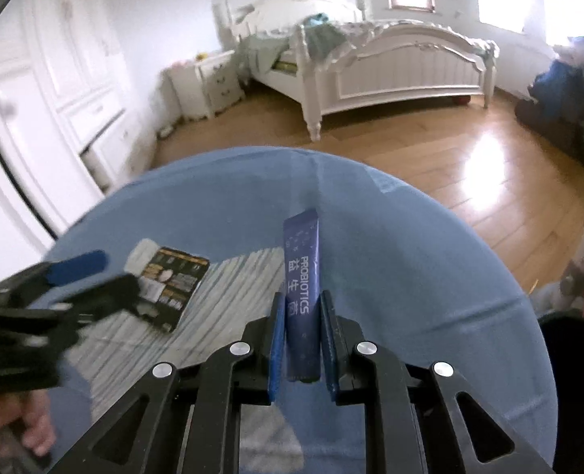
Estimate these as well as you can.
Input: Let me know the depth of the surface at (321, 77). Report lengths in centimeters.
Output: 115.4 centimeters
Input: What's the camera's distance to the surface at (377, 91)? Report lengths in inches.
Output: 52.1 inches
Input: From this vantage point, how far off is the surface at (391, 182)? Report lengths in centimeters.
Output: 18.9 centimeters
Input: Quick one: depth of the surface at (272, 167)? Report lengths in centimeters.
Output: 23.1 centimeters
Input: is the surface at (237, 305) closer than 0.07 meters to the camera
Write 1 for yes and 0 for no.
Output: 0
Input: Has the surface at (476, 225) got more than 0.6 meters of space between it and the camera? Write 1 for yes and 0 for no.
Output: 1
